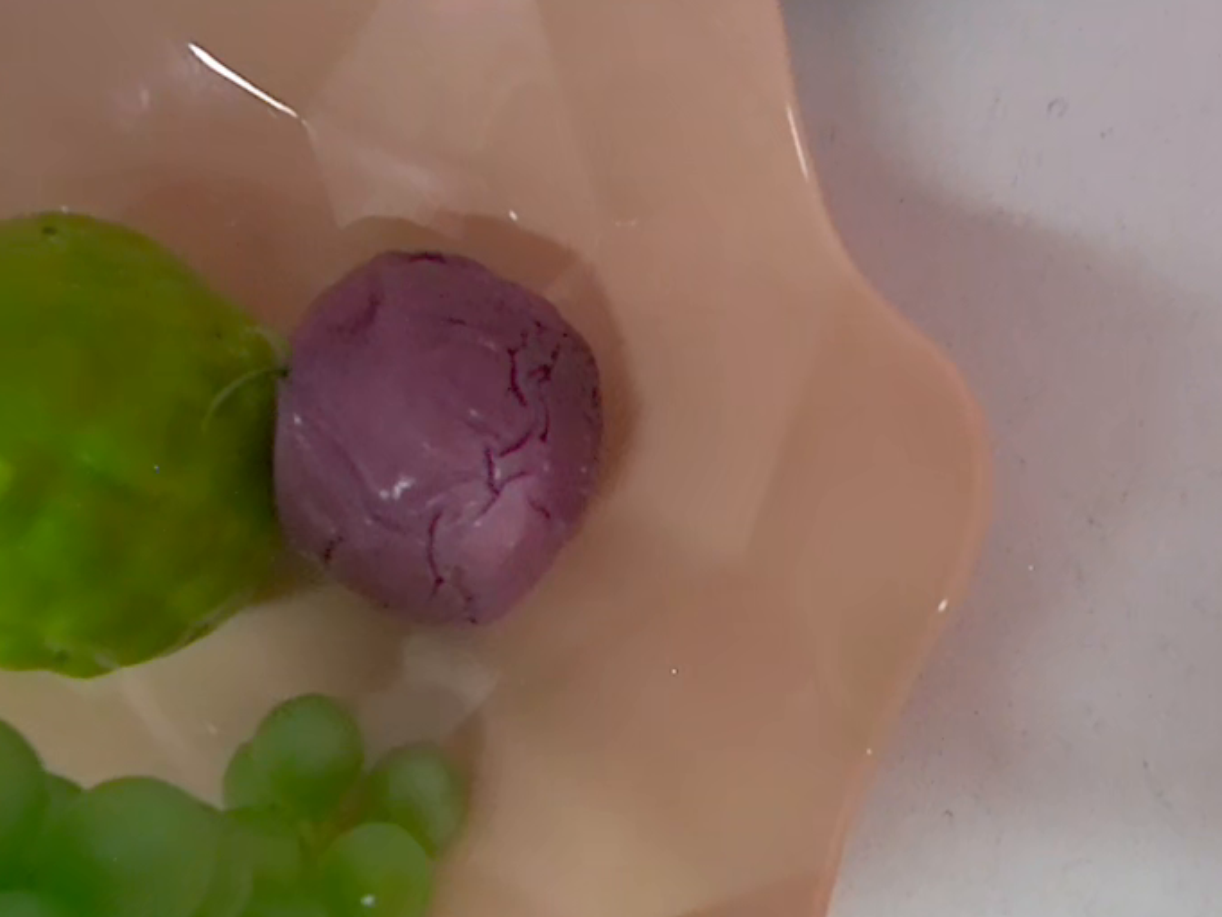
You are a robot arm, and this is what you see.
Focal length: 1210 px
- Ignore everything else; how wide is the purple ball at pixel (440, 395)?
- ~0.051 m.
- Say the depth of the bumpy lime-green ball at pixel (34, 417).
- ~0.179 m.
